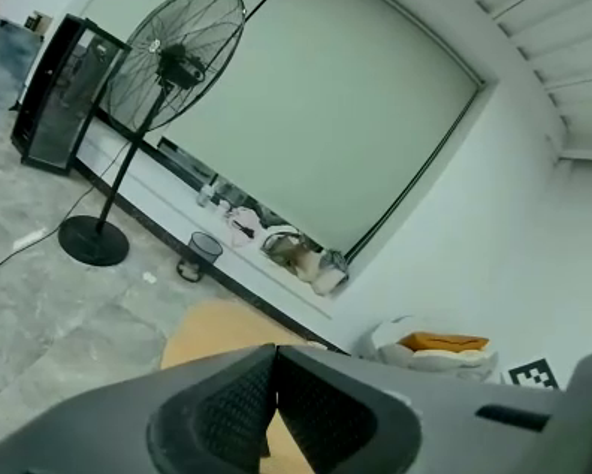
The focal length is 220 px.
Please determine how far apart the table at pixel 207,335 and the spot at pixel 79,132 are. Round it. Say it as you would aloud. Five feet.
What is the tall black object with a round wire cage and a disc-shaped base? It is a pedestal fan.
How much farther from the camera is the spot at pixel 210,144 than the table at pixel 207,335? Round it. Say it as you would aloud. Three feet.
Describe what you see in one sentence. A tilted view over my dark gripper shows a room with a grey floor, a black standing fan, a small bin, a window with a pale blind and items on its sill, and a bag with something orange on it near a black-and-white marker.
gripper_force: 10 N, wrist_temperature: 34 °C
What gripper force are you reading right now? My gripper force reading is 10 N.
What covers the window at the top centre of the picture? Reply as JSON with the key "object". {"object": "roller blind"}
